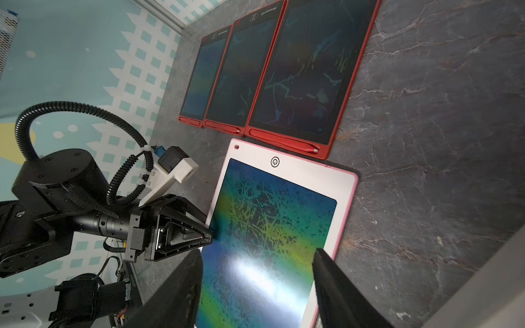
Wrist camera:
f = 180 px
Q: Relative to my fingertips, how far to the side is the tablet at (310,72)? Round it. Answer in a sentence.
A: The lateral move that lines the hand up with the tablet at (310,72) is 7 cm to the right.
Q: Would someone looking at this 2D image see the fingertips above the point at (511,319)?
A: Yes.
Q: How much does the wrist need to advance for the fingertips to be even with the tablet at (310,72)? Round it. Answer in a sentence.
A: For the fingertips to be even with the tablet at (310,72), the arm must advance 20 cm.
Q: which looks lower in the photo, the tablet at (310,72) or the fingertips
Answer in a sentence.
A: The fingertips are lower in the photo.
